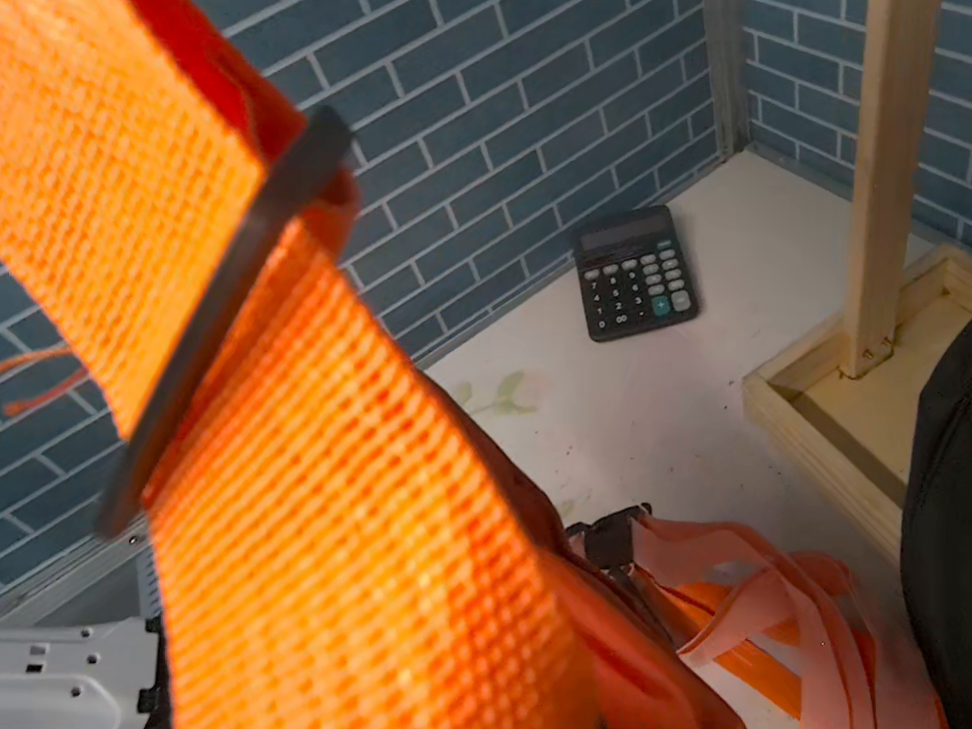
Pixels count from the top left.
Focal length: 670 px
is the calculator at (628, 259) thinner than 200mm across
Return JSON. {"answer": true}
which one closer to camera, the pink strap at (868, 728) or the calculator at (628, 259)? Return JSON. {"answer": "pink strap"}
